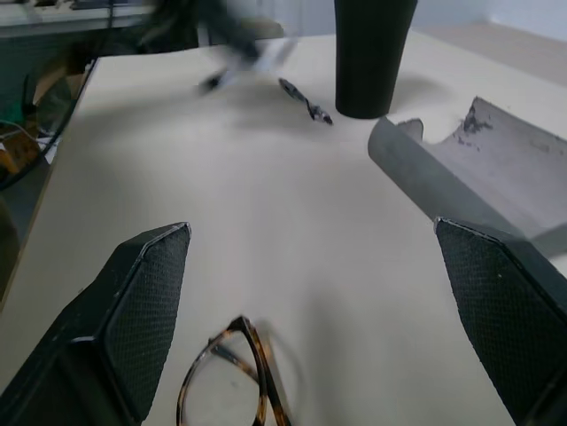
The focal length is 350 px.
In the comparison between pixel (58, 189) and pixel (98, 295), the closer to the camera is pixel (98, 295).
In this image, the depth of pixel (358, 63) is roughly 328 millimetres.
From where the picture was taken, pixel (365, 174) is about 305 millimetres away.
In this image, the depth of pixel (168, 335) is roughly 81 millimetres.
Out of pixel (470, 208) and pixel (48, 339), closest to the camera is pixel (48, 339).
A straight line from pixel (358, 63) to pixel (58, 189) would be 296 millimetres long.
